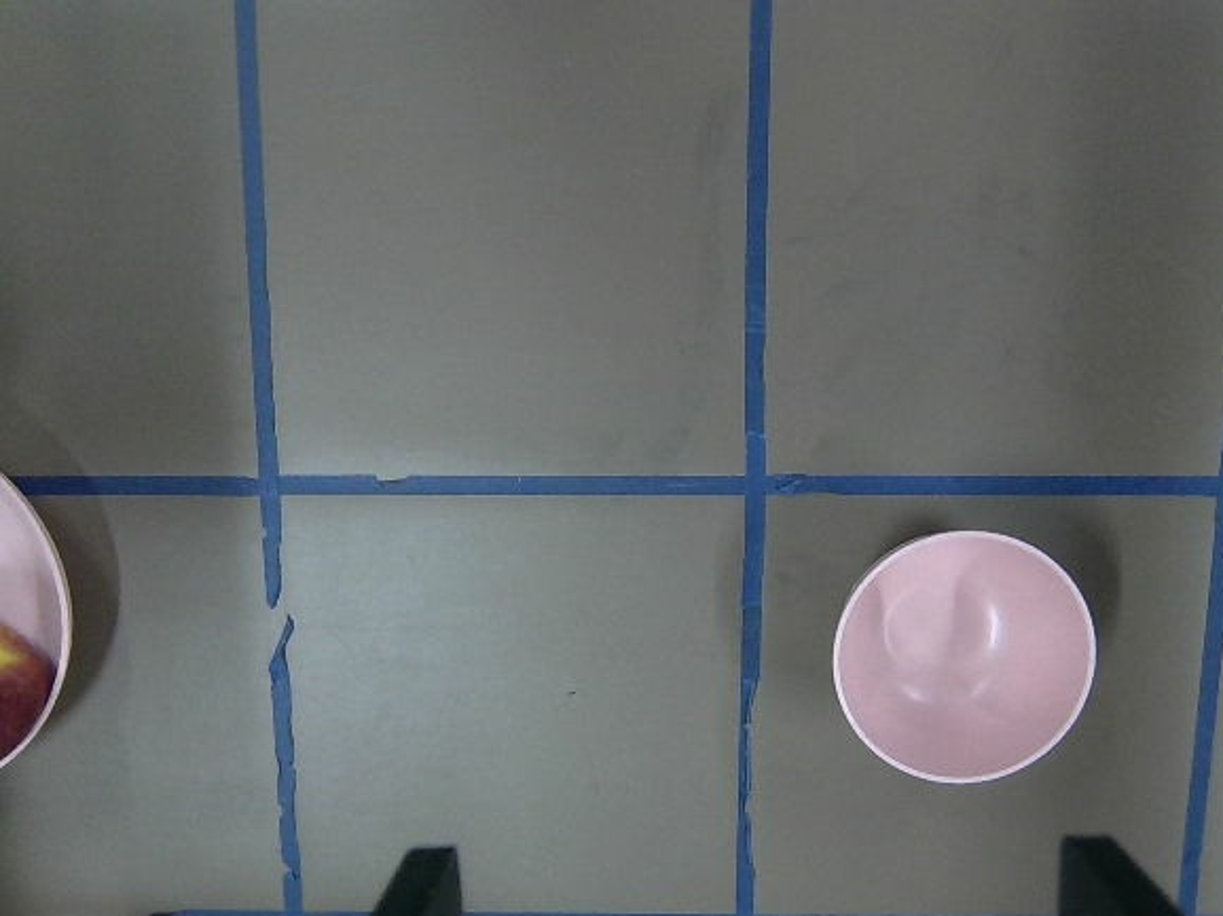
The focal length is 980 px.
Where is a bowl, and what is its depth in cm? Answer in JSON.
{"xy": [965, 633], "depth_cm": 50.0}
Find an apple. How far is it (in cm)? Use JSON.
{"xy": [26, 667], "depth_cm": 49.3}
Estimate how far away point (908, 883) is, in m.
0.524
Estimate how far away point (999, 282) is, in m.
0.473
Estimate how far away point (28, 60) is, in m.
0.462
